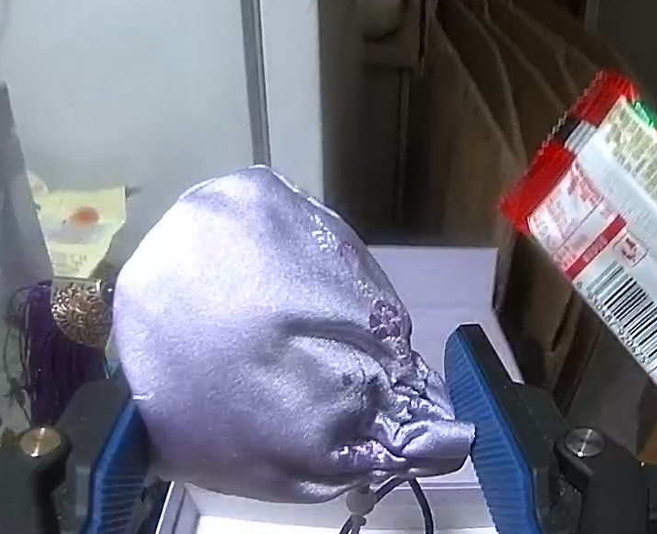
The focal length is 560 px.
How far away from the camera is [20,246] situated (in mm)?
189

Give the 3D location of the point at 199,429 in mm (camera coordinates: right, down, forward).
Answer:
(-20, 26, 85)

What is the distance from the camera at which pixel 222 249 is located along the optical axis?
0.090 m

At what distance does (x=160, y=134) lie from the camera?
0.438 metres

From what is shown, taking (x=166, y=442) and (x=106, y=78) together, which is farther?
(x=106, y=78)

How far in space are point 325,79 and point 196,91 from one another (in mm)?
102

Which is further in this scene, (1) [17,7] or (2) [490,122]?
(2) [490,122]

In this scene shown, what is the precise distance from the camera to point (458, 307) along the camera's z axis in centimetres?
49.1

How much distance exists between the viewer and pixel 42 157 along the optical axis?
0.469m

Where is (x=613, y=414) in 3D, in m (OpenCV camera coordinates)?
(0.700, 0.385, 1.232)

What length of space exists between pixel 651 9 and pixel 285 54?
8.521ft

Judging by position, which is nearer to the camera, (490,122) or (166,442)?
(166,442)

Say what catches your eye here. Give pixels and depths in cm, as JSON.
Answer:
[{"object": "purple pouch", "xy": [272, 345], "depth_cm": 8.7}]

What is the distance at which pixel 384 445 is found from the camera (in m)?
0.098

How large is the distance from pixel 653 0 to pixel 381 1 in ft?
6.372

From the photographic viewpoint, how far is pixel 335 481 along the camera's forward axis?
3.75 inches

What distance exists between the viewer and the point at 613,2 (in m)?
2.507

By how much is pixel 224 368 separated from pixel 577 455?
5.6cm
